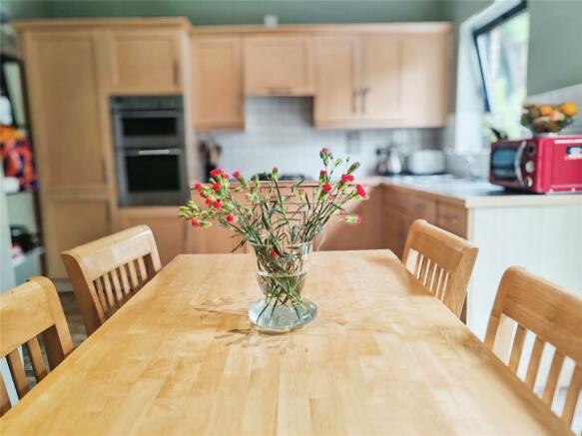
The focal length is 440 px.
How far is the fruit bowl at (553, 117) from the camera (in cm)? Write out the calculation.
Edges: (521, 118), (575, 116)
Physical span ≈ 25.0 cm
Span in pixels = sqrt((575 - 521)^2 + (118 - 116)^2) = 54 px
Distance = focal length * physical span / span in pixels = 440 * 25.0 / 54 = 203.7 cm
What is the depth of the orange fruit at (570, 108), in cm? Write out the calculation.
Edges: (559, 108), (578, 108)
Physical span ≈ 8.5 cm
Span in pixels = 578 - 559 = 19 px
Distance = focal length * physical span / span in pixels = 440 * 8.5 / 19 = 196.8 cm
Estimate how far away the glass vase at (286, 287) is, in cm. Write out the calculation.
Edges: (270, 245), (270, 333)
Physical span ≈ 18.1 cm
Span in pixels = 333 - 245 = 88 px
Distance = focal length * physical span / span in pixels = 440 * 18.1 / 88 = 90.5 cm
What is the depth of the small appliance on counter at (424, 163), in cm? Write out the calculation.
Edges: (407, 162), (446, 162)
Physical span ≈ 33.6 cm
Span in pixels = 446 - 407 = 39 px
Distance = focal length * physical span / span in pixels = 440 * 33.6 / 39 = 379.1 cm
